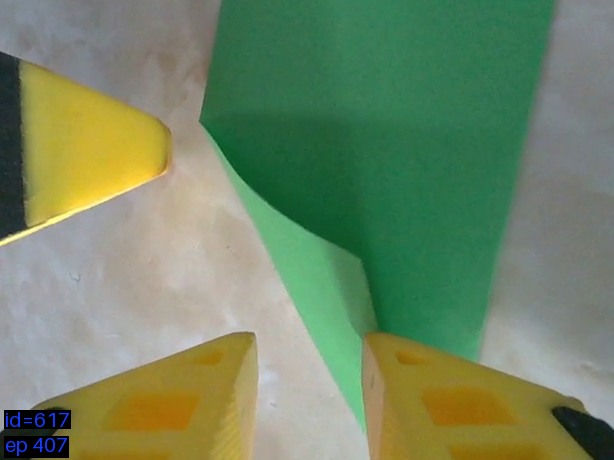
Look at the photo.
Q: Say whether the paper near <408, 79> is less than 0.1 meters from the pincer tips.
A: yes
